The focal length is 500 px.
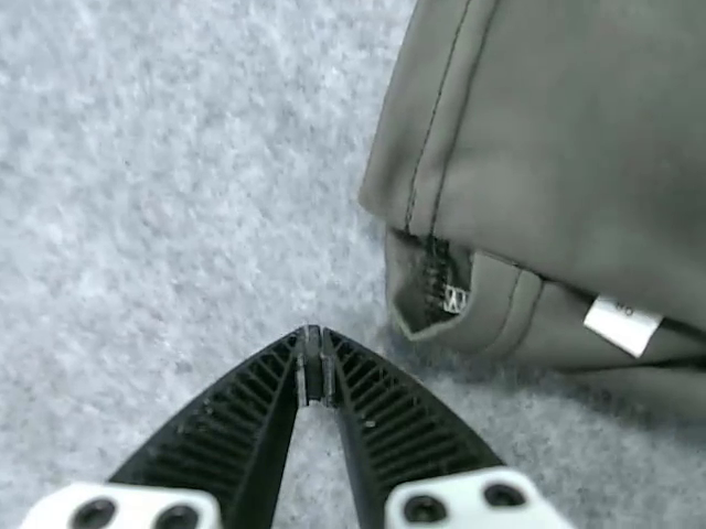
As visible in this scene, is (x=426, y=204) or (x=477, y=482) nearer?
(x=477, y=482)

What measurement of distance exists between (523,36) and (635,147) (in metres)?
0.04

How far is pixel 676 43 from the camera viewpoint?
12.1 cm

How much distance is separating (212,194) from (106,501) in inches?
3.09

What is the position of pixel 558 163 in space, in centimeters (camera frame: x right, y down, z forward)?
(5.3, -2.3, 12.3)

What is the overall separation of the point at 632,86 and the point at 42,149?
150 mm

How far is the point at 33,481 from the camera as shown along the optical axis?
138 mm

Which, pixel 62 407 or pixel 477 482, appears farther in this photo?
pixel 62 407

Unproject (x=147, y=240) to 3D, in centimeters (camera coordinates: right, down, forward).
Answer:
(-5.1, -0.5, 13.3)

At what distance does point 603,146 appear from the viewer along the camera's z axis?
0.12 meters

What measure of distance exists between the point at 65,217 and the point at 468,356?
0.11 meters

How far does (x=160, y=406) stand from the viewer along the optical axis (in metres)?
0.14

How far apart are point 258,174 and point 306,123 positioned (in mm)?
18

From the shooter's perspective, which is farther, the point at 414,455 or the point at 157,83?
the point at 157,83

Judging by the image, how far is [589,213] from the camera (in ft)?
0.40

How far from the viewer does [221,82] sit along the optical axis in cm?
13.0

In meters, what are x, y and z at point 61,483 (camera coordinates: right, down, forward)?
(-0.076, 0.062, 0.137)

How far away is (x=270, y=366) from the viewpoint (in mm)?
112

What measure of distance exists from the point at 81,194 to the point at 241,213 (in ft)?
0.14

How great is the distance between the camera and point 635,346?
119 mm

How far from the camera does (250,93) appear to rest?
0.13 m
